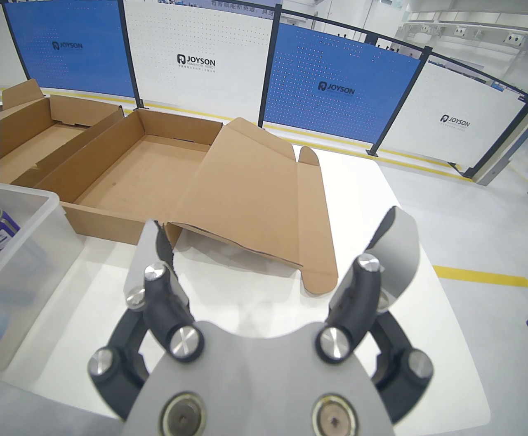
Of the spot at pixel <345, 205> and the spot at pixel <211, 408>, the spot at pixel <345, 205> is lower.
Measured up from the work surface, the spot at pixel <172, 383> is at 0.21 meters.
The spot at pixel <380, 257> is 0.22 meters above the work surface.
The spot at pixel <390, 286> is 0.22 meters above the work surface.
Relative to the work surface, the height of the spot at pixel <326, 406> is 0.22 meters.
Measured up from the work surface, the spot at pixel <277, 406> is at 0.22 meters.
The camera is 0.28 meters above the work surface.
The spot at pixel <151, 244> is 0.19 meters above the work surface.
